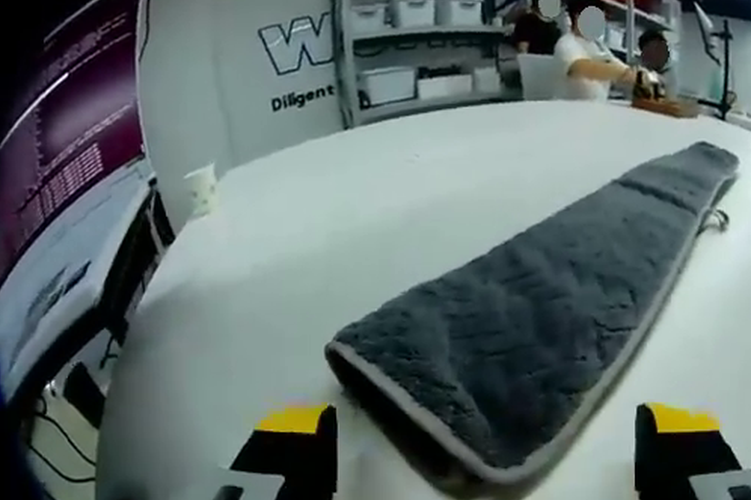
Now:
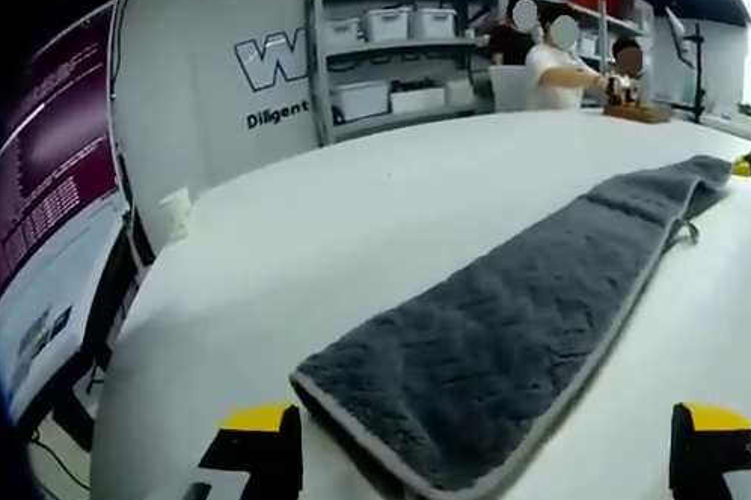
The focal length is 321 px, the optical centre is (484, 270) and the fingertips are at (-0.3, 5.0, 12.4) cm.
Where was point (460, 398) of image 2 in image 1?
[507, 370]
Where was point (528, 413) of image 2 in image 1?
[577, 386]
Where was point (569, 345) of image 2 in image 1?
[614, 320]
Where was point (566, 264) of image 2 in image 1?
[605, 242]
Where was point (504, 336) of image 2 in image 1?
[550, 309]
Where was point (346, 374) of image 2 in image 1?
[390, 342]
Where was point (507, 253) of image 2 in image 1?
[546, 231]
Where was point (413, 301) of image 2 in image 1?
[454, 274]
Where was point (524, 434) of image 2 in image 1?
[574, 408]
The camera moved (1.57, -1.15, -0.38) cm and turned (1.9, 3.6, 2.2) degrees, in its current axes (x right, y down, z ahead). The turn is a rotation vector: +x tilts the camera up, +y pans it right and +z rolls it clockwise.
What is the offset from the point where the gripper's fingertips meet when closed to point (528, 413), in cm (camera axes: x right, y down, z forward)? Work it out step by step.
Match in image 1: (577, 386)
Lens distortion: too large to triangulate
Depth by eye ≈ 13.8 cm
Right of the camera ≈ 2.0 cm
Down from the camera ≈ 6.7 cm
Offset = (right, down, depth) − fingertips = (2.0, 6.7, 13.8) − (-0.3, 5.0, 12.4) = (2.3, 1.7, 1.4) cm
Would the fingertips close on that exact spot? maybe
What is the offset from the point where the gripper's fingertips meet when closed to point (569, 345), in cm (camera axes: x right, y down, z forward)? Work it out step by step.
Match in image 1: (614, 320)
Lens distortion: too large to triangulate
Depth by eye ≈ 17.3 cm
Right of the camera ≈ 4.8 cm
Down from the camera ≈ 4.3 cm
Offset = (right, down, depth) − fingertips = (4.8, 4.3, 17.3) − (-0.3, 5.0, 12.4) = (5.1, -0.7, 4.9) cm
Would the fingertips close on that exact spot? no
